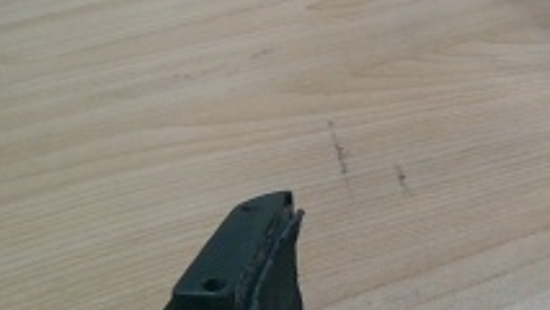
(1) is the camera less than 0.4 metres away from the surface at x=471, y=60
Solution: yes
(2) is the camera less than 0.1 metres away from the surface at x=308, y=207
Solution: no
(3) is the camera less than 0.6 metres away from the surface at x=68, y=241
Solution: yes
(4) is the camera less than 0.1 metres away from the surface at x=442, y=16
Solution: no
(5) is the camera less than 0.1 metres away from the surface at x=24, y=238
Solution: no
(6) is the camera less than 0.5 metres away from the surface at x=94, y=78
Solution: yes
